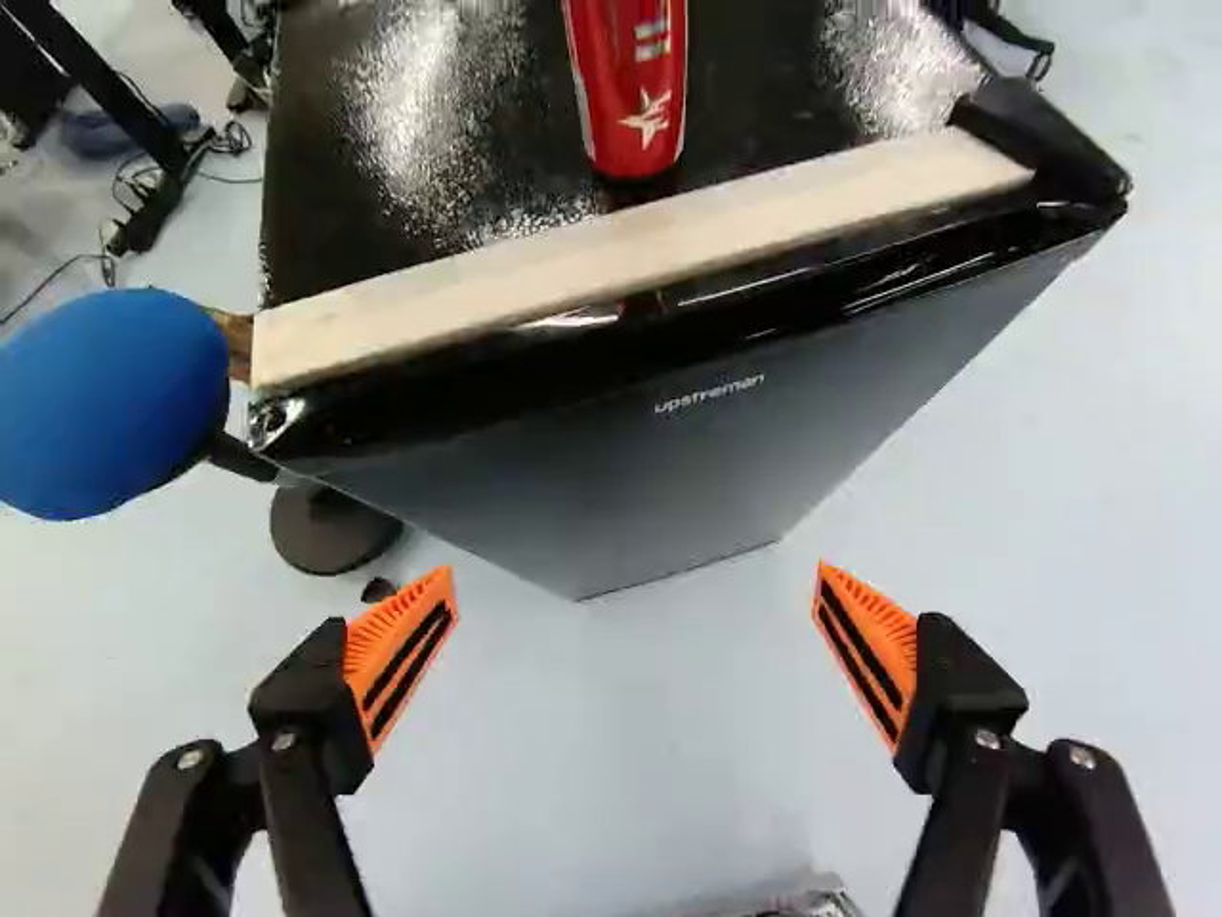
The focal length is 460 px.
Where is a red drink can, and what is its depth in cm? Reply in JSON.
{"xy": [629, 94], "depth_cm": 22.0}
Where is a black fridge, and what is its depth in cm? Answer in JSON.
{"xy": [592, 459], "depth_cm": 32.9}
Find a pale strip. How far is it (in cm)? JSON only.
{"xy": [652, 249], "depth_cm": 24.2}
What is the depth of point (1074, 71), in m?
1.44
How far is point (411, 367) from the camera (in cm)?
23.1
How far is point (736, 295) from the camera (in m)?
0.24
